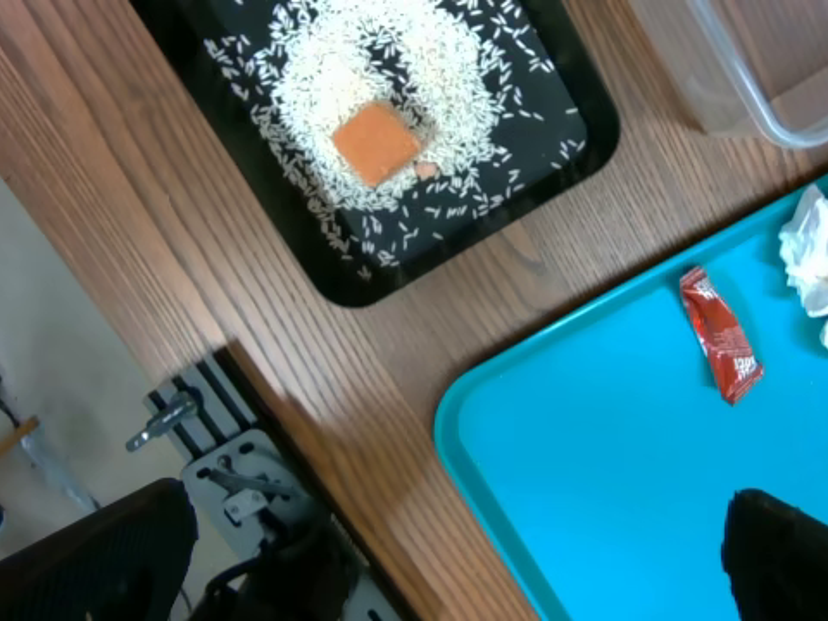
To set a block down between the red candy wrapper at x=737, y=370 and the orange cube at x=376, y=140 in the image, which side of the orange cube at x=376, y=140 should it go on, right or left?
right
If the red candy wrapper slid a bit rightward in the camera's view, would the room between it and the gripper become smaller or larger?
larger
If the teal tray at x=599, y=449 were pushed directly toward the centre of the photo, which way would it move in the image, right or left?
left
